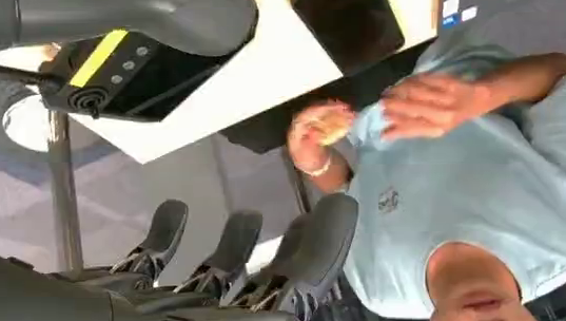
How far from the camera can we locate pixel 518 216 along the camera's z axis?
0.648 meters

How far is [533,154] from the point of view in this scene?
66.6cm

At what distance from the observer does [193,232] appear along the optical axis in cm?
111.3

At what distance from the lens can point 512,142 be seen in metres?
0.680

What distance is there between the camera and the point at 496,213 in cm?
65.5

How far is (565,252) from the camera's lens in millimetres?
630
